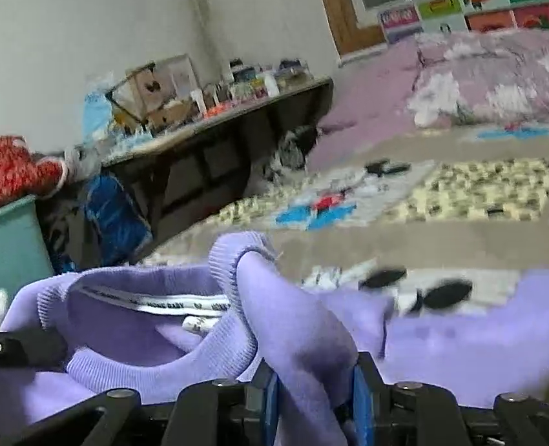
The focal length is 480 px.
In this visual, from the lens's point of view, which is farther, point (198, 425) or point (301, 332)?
point (301, 332)

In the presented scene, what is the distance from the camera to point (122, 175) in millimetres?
1633

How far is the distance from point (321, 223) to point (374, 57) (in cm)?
125.8

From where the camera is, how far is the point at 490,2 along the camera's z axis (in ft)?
4.776

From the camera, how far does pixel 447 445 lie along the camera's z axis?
6.8 cm

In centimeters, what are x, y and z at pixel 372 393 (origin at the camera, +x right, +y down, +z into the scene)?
(2.1, 3.8, 10.0)

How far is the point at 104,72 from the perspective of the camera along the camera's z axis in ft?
6.433

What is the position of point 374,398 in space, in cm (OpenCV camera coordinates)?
(2.1, 3.8, 9.8)

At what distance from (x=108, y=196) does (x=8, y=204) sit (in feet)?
1.083

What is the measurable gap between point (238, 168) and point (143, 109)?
675 mm

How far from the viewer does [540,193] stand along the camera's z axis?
0.682 metres

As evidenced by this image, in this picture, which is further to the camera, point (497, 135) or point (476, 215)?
point (497, 135)

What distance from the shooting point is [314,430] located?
0.120 m

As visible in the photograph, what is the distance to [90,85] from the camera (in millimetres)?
1909

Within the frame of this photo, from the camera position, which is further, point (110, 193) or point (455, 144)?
point (110, 193)

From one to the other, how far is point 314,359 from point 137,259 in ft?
4.718

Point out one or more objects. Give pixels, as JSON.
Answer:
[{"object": "neckline", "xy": [169, 370]}]

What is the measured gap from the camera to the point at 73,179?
57.28 inches
